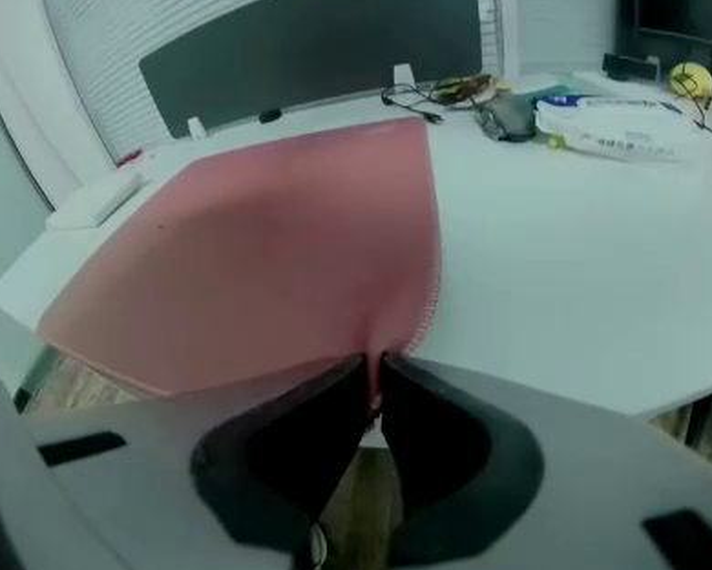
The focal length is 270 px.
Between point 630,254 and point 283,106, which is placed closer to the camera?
point 630,254

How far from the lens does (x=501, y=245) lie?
168 mm

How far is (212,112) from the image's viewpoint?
1.768 feet

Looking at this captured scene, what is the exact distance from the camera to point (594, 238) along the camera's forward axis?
14.6cm

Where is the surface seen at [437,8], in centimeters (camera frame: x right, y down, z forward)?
(13.7, -47.3, 31.2)

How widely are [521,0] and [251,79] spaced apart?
0.584 metres

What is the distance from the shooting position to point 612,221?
0.147 m

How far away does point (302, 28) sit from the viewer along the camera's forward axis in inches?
14.75

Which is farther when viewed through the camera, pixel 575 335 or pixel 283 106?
pixel 283 106

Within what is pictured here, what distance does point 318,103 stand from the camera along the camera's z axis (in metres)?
0.498

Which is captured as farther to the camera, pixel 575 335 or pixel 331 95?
pixel 331 95

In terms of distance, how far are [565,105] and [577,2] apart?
1.292ft

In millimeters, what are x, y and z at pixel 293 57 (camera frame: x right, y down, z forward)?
(-137, -441, 423)

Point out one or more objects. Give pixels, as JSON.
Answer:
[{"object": "mat", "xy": [272, 238]}]

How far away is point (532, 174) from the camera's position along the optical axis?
7.84 inches

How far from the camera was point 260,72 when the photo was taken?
0.454 metres

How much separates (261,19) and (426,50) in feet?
1.095

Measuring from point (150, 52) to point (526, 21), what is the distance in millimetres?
887
